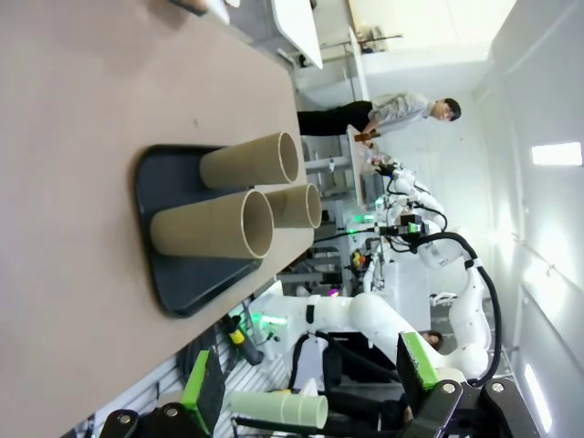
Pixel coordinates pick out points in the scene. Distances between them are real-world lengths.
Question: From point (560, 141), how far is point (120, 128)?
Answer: 333.9 cm

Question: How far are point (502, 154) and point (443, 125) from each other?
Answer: 116.8 cm

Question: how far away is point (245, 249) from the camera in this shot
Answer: 38.4 cm

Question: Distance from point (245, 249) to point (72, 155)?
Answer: 23.8 cm

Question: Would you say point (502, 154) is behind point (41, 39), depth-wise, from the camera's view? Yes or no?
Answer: Yes

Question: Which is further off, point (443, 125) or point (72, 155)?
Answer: Point (443, 125)

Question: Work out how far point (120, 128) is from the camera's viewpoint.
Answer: 40.1 cm

